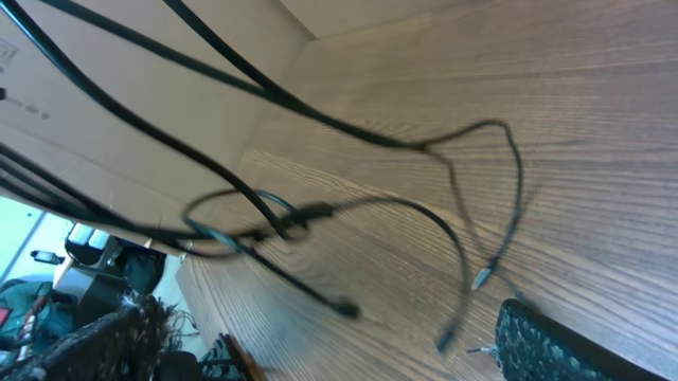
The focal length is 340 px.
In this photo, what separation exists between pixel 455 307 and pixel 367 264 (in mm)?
149

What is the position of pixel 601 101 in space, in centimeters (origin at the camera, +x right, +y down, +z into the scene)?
(28.9, -9.6, 37.1)

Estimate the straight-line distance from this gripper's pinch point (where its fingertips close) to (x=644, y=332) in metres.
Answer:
0.311

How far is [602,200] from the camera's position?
1.078 feet

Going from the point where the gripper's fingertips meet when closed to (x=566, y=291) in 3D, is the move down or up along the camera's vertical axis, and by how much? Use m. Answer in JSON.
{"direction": "down", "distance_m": 0.061}

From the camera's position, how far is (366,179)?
0.584m

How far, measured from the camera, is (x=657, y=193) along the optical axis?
302 mm

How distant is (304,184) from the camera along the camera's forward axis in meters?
0.714

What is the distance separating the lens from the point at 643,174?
1.034ft

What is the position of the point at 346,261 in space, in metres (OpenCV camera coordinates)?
(0.017, 0.112, 0.530)

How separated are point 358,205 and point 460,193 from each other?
17.7 cm

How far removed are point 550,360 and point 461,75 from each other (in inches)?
20.90

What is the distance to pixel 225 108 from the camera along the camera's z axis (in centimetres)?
99.5

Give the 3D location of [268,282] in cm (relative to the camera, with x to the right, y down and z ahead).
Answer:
(-12.8, 17.6, 65.0)

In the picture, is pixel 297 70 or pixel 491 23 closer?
pixel 491 23

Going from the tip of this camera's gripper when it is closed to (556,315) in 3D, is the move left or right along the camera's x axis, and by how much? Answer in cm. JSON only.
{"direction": "right", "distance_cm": 20.3}

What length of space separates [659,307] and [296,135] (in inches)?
27.87

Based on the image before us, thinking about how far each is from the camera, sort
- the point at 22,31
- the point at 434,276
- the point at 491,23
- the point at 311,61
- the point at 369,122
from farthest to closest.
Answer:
1. the point at 311,61
2. the point at 22,31
3. the point at 369,122
4. the point at 491,23
5. the point at 434,276

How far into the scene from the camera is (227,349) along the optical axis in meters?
0.615

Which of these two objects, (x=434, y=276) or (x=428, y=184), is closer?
(x=434, y=276)

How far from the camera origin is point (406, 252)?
46.0cm

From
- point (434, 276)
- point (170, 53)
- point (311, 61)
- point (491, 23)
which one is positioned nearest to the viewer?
point (434, 276)

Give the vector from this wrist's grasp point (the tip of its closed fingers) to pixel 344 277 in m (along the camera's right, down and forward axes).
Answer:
(0.013, 0.099, 0.423)

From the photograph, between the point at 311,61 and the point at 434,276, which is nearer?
the point at 434,276

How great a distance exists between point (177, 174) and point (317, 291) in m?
0.614

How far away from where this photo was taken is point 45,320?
9.517 feet

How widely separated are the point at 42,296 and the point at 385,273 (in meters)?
3.807
